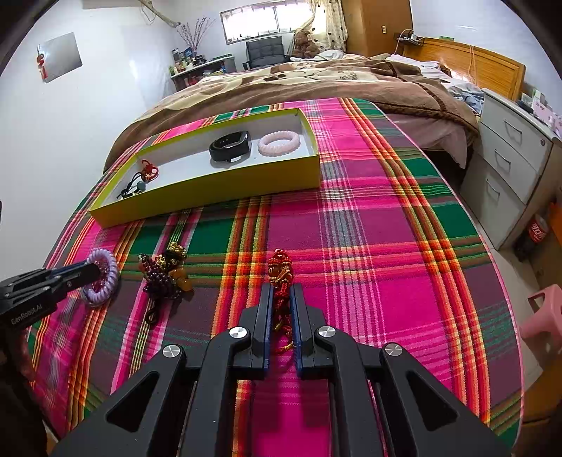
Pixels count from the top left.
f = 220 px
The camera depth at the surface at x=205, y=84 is 1.080 meters.
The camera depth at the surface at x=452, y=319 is 0.094 meters.
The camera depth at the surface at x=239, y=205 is 0.192 meters.
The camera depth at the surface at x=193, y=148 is 0.294 meters.
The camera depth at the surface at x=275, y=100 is 0.657 meters.
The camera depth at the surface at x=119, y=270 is 0.166 meters.
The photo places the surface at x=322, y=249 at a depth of 0.148 meters.
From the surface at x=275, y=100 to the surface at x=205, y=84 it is 0.797 meters.
